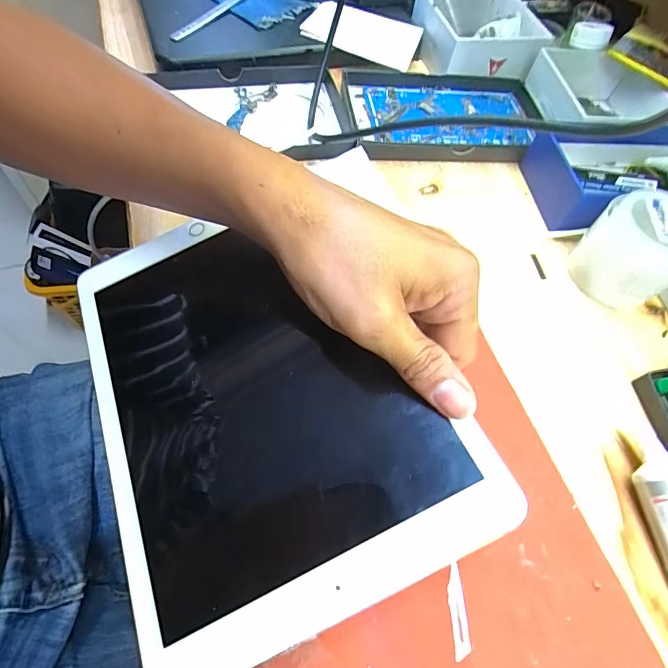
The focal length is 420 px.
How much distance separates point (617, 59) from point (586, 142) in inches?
4.05

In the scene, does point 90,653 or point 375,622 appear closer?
point 375,622

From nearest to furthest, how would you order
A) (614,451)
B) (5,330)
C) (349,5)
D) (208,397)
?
(614,451), (349,5), (208,397), (5,330)

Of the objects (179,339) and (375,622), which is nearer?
(375,622)

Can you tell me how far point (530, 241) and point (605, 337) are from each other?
0.087 meters

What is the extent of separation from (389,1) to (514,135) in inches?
8.96

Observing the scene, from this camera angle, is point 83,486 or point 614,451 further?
point 83,486

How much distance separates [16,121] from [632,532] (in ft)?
1.267

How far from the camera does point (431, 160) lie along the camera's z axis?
1.152 ft

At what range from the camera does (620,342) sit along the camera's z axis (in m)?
0.287

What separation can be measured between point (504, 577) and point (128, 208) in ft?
1.041

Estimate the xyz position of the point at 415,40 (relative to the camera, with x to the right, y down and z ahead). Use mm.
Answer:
(80, -290, 420)

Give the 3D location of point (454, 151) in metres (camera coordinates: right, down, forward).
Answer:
(0.099, -0.149, 0.347)

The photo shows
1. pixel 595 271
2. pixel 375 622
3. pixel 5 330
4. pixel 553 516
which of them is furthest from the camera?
pixel 5 330

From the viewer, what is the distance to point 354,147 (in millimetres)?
338

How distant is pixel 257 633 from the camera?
168 millimetres

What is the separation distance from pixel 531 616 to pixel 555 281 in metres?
0.214

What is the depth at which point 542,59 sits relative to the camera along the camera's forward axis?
0.385 m

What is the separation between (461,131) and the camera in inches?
14.23

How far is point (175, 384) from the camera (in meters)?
0.449

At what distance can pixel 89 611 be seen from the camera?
14.19 inches

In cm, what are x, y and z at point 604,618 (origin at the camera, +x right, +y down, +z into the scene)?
(12.6, 13.3, 19.9)

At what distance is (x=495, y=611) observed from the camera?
0.197 meters
